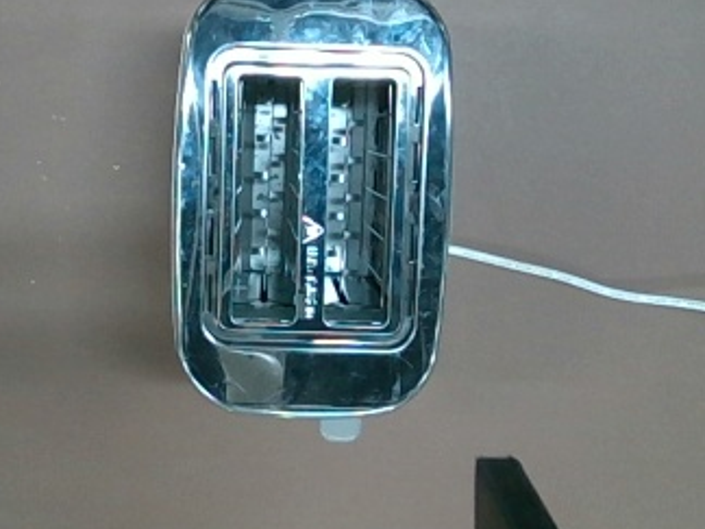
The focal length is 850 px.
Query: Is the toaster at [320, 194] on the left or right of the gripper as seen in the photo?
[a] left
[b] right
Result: b
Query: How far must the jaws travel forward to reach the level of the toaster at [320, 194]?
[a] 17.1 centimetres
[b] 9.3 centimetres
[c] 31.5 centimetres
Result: c
